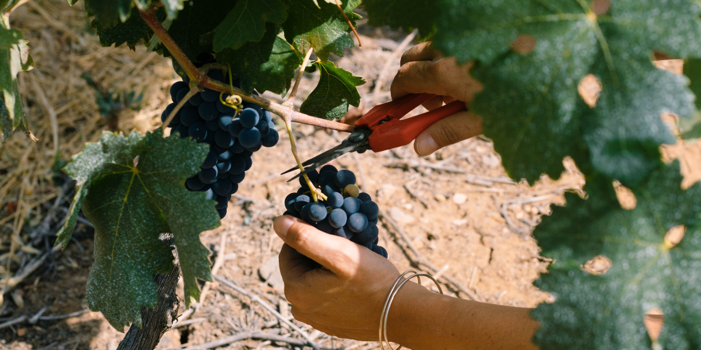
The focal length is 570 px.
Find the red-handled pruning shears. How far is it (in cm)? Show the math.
Pixel: (386, 129)
Opposite edges: (284, 172), (460, 100)
Apparent size = √((460 − 284)² + (172 − 100)²) = 190 px
Actual size ≈ 18.5 cm
Distance = focal length × actual size ÷ apparent size = 570 × 18.5 ÷ 190 = 55.5 cm
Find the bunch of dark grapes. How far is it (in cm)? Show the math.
Pixel: (219, 135)
Opposite edges: (198, 57), (225, 214)
Apparent size = √((225 − 198)² + (214 − 57)²) = 159 px
Actual size ≈ 13.9 cm
Distance = focal length × actual size ÷ apparent size = 570 × 13.9 ÷ 159 = 49.8 cm
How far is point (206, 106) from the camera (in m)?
0.48
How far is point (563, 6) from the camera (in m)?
0.35
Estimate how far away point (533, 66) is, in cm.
34.4
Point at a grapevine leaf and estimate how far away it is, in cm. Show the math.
Pixel: (139, 217)
Opposite edges: (134, 322), (147, 134)
Apparent size = √((147 − 134)² + (322 − 134)²) = 188 px
Actual size ≈ 14.8 cm
Distance = focal length × actual size ÷ apparent size = 570 × 14.8 ÷ 188 = 44.9 cm
